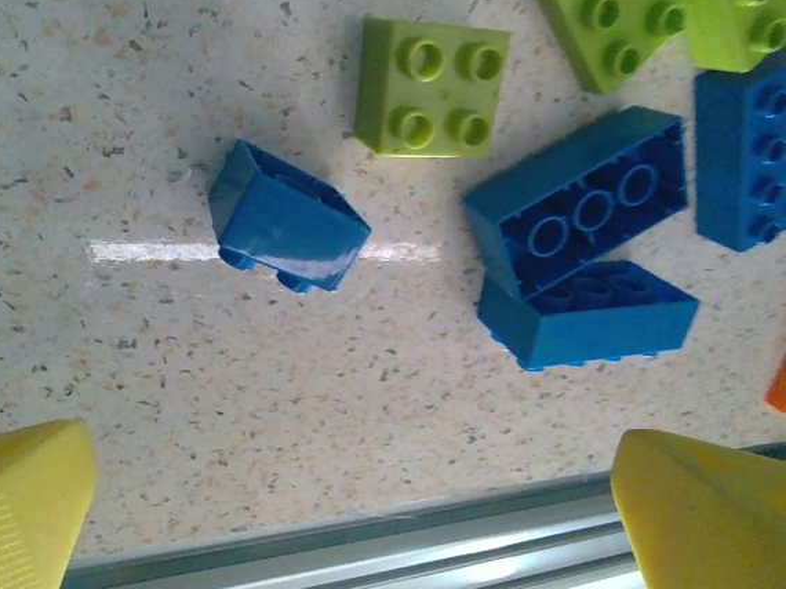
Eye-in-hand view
(1) If you tore the picture into two strips with a vertical tear separating the small blue brick at x=287, y=217 from the green two-by-two brick at x=432, y=86, which strip would the small blue brick at x=287, y=217 be on, the right or left strip?
Solution: left
(2) Treated as a south-up map, would the small blue brick at x=287, y=217 lie to the south of the green two-by-two brick at x=432, y=86?
Solution: no
(3) If the small blue brick at x=287, y=217 is going to bump into the green two-by-two brick at x=432, y=86 by moving sideways, it has to move which way in the picture, right or left?
Solution: right
